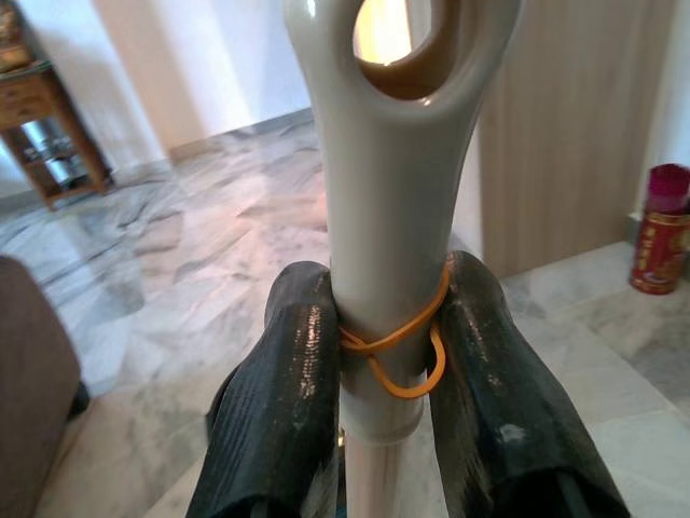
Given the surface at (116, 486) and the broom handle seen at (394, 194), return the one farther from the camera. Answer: The surface at (116, 486)
